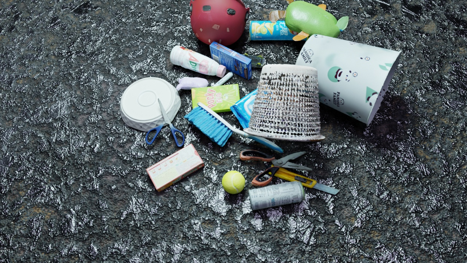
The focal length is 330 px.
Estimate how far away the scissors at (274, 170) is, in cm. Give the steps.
Edges: (254, 185), (309, 167)
True size across the line of sight ≈ 16.9 cm
Size in the image = √((309 - 254)² + (185 - 167)²) = 58 px
Distance = focal length × true size / size in the image = 330 × 16.9 / 58 = 96.2 cm
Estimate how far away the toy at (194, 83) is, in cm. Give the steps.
Edges: (176, 86), (208, 83)
True size across the line of sight ≈ 10.8 cm
Size in the image = √((208 - 176)² + (86 - 83)²) = 32 px
Distance = focal length × true size / size in the image = 330 × 10.8 / 32 = 111.4 cm
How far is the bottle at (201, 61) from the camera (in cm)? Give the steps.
Edges: (170, 53), (226, 71)
True size across the line of sight ≈ 20.3 cm
Size in the image = √((226 - 170)² + (71 - 53)²) = 59 px
Distance = focal length × true size / size in the image = 330 × 20.3 / 59 = 113.5 cm
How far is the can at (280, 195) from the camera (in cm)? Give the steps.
Edges: (249, 199), (303, 190)
True size across the line of sight ≈ 15.1 cm
Size in the image = √((303 - 249)² + (199 - 190)²) = 55 px
Distance = focal length × true size / size in the image = 330 × 15.1 / 55 = 90.6 cm
